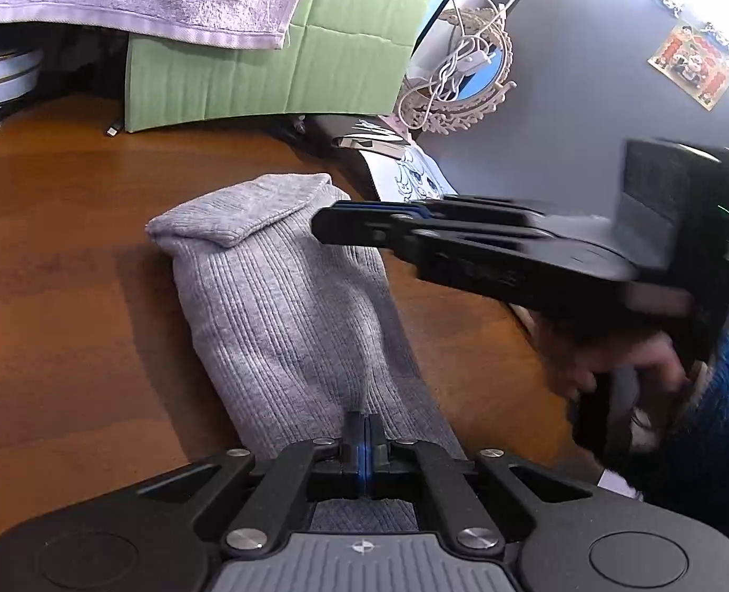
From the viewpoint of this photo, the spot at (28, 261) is 6 inches away.
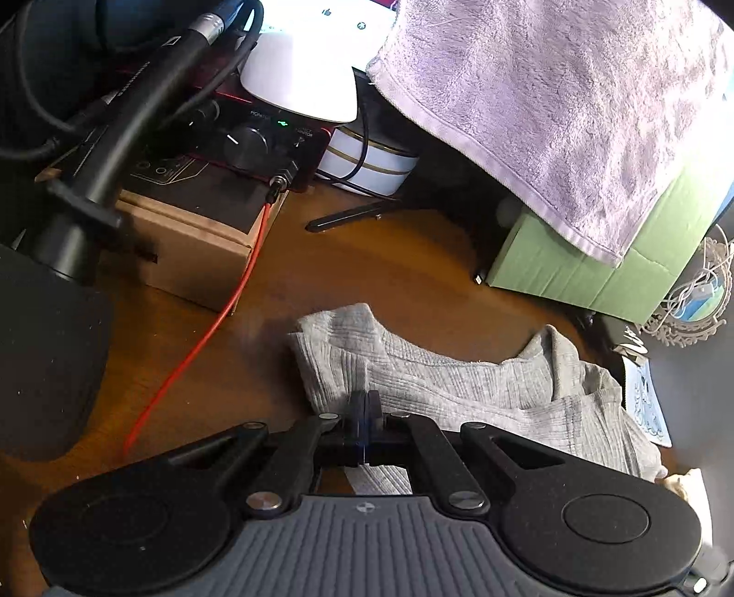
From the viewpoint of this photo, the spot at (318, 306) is 8 inches away.
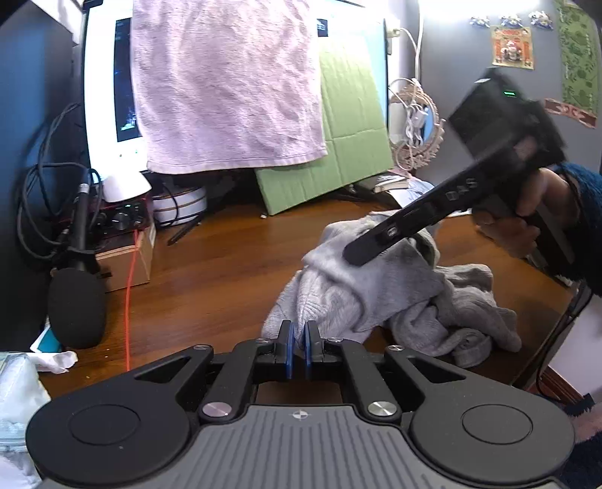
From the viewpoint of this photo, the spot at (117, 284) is 11 inches away.
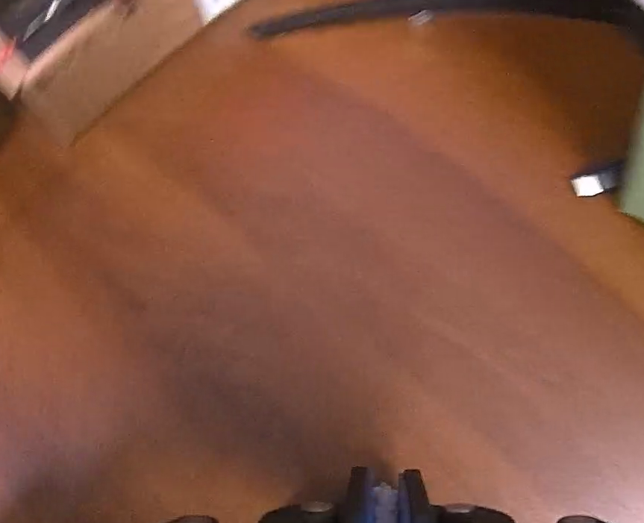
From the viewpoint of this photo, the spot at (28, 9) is 8 inches away.
